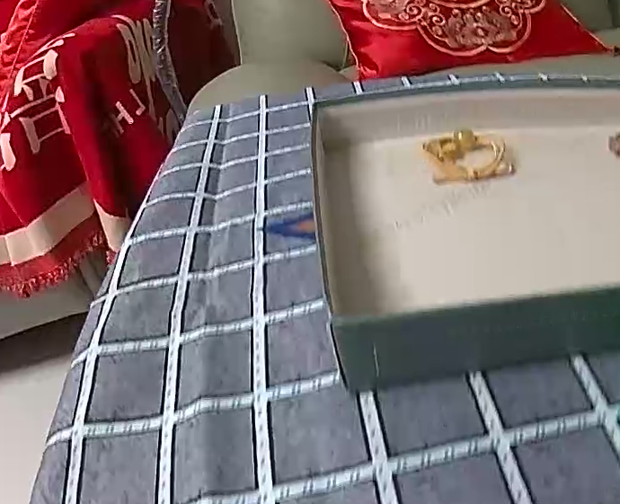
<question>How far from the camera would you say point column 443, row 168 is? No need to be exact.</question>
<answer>12 in</answer>
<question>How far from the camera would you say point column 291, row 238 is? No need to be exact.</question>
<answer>11 in</answer>
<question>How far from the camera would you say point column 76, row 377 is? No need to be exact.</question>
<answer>9 in</answer>
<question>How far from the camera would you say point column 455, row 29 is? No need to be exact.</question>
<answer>31 in</answer>
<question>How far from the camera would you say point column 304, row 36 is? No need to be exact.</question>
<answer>39 in</answer>
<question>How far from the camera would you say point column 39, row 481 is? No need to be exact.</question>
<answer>7 in</answer>
